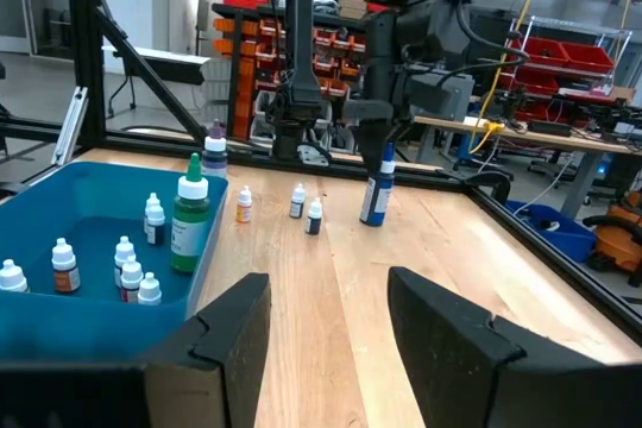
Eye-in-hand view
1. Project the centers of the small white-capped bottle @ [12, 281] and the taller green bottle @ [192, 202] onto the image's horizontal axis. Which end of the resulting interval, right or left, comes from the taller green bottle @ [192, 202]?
Right
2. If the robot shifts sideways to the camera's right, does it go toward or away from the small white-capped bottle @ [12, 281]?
Away from
